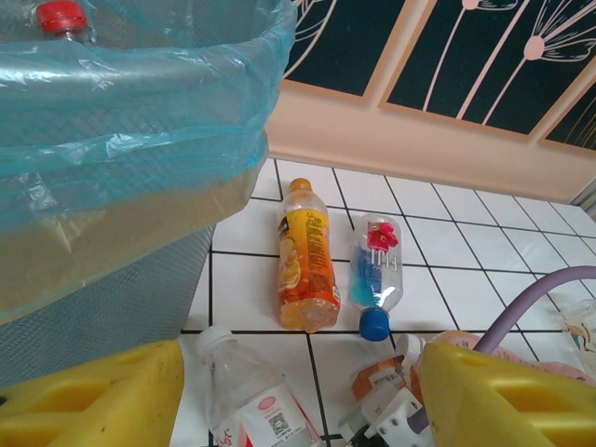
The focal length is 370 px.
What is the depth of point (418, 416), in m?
0.198
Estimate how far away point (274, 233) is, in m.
0.472
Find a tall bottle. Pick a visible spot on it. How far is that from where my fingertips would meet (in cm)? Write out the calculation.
Where the fingertips would meet: pixel (301, 359), depth: about 9.4 cm
Tall bottle: pixel (309, 295), depth: about 34.6 cm
Ahead = object depth - fingertip depth = 34.6 - 9.4 = 25.2 cm
Right of the fingertips: about 1.1 cm
Down from the fingertips: about 3.2 cm
Straight-line distance = sqrt(ahead^2 + right^2 + down^2) = sqrt(25.2^2 + 1.1^2 + 3.2^2) = 25.4 cm
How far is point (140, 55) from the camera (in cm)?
10.5
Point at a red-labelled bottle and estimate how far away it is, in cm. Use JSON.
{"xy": [62, 19], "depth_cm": 25.8}
